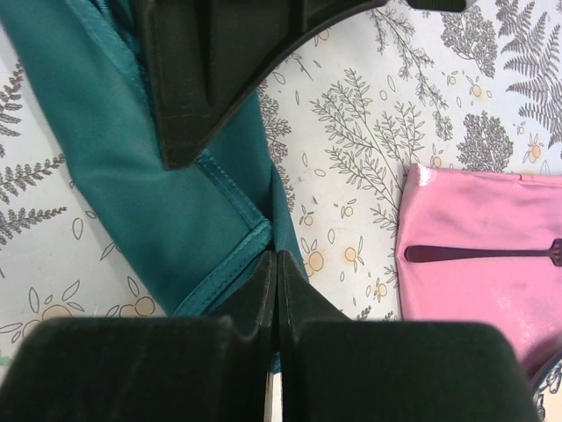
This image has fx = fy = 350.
[request] Tell me how much farther the gripper must advance to line up with the cloth located at 490,210. Report lengths in centimeters.
[reply] 8.0
[request] How far must the arm move sideways so the gripper is aligned with the cloth located at 490,210 in centimeters? Positive means left.
[reply] -15.1
